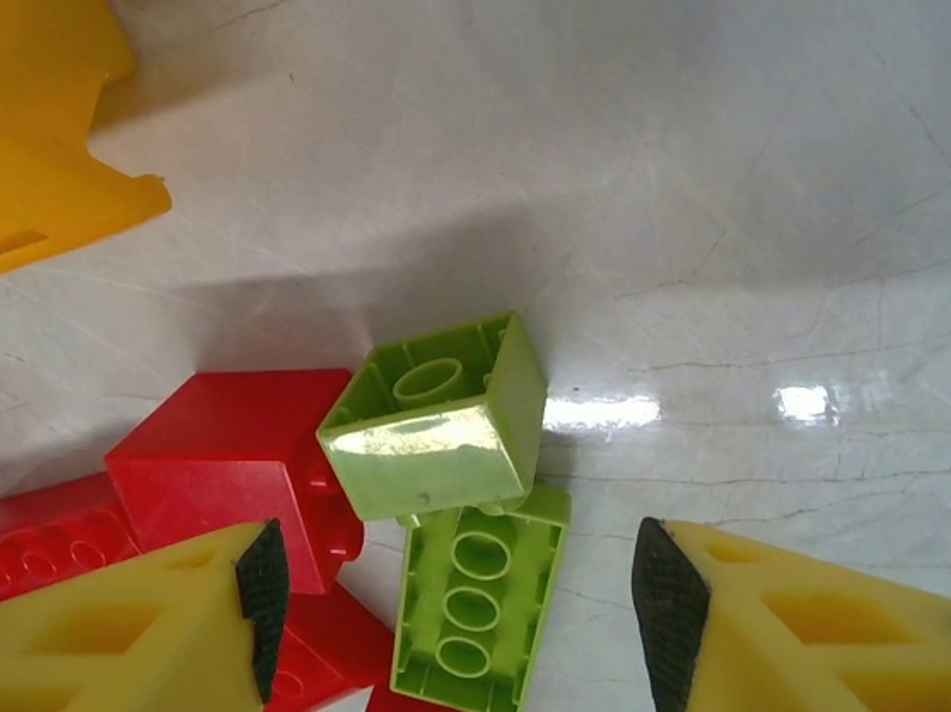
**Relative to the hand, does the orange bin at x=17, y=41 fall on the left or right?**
My answer: left.

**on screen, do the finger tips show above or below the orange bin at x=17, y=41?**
In the camera image, the finger tips are below the orange bin at x=17, y=41.

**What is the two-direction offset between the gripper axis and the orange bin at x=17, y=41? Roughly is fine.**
In the end effector's frame, pointing the fingers straight at the orange bin at x=17, y=41 calls for a shift of 6 cm left and 6 cm up.

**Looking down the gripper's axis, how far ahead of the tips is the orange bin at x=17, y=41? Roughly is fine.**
About 3 cm.

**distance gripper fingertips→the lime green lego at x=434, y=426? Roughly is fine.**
Around 2 cm to the lime green lego at x=434, y=426.

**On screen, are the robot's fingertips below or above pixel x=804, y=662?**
In the picture, the robot's fingertips are above pixel x=804, y=662.

